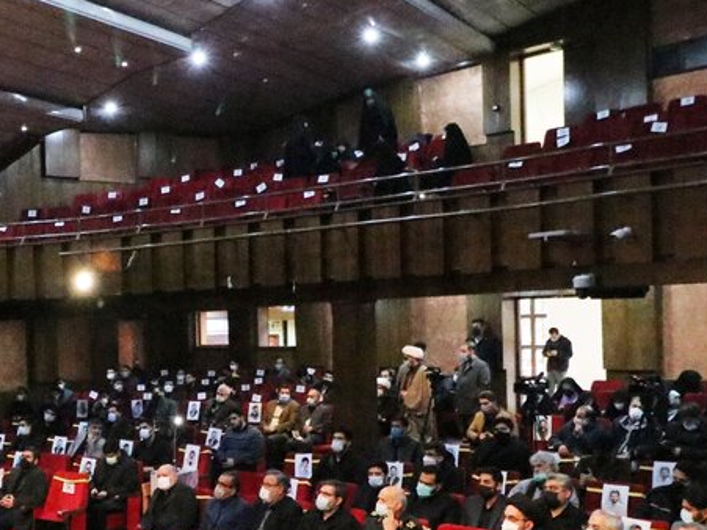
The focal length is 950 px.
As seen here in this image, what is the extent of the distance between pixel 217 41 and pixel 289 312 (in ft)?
22.0

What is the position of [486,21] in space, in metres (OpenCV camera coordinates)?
(1.85, -3.71, 16.39)

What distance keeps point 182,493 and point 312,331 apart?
11.6 metres

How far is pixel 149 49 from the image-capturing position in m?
12.8

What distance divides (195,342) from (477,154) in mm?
7276

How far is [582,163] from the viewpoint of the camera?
34.0 feet

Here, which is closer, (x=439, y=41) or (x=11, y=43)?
(x=11, y=43)

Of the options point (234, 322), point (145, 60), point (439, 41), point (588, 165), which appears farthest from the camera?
point (234, 322)

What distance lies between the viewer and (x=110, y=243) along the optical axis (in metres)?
12.2

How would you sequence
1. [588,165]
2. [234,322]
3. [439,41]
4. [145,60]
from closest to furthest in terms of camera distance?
[588,165] → [145,60] → [439,41] → [234,322]

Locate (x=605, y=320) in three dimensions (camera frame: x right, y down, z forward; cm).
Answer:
(357, 92, 1573)

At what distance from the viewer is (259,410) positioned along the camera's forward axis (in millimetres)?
12255

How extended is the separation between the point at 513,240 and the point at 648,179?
118 cm

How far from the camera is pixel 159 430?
10.6 metres

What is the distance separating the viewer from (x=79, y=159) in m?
18.4

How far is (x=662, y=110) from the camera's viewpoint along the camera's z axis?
1144 cm

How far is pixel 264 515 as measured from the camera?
6.99 meters

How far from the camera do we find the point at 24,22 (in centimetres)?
1090

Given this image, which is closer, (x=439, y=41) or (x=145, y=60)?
(x=145, y=60)

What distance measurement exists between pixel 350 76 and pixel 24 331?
291 inches

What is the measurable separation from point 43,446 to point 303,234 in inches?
160

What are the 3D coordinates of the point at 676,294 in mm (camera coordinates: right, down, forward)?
(4355, 507, 15244)
